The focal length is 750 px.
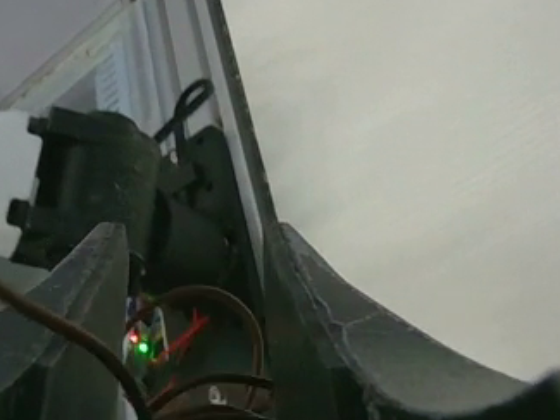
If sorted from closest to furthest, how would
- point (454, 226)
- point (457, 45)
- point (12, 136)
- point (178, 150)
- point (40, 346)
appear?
point (40, 346) < point (12, 136) < point (454, 226) < point (457, 45) < point (178, 150)

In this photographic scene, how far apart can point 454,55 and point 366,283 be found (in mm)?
136

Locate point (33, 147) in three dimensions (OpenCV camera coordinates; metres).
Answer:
(-0.121, -0.031, 0.354)

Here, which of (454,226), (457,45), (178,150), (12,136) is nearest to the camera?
(12,136)

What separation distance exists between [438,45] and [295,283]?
349 millimetres

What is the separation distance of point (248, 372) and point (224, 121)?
0.179 meters

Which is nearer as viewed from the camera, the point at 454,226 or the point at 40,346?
the point at 40,346

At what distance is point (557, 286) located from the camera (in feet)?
1.136

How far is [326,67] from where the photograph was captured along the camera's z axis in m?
0.477

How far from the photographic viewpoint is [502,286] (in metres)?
0.361

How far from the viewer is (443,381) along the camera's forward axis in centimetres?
7.5

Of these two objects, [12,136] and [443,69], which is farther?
[443,69]

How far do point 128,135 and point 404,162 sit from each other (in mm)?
151

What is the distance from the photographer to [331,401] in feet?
0.250

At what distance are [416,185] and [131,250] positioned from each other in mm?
155

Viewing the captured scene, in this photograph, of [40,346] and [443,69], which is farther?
[443,69]

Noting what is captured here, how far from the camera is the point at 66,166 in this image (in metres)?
0.359

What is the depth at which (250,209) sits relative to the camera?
1.529 ft

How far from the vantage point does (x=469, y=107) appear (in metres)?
0.404

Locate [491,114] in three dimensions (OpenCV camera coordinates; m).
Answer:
(0.108, -0.050, 0.394)

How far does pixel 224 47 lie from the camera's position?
55.4cm

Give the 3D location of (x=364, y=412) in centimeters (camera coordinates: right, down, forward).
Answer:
(0.7, 1.6, 6.3)

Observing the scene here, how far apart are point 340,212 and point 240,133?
0.108m
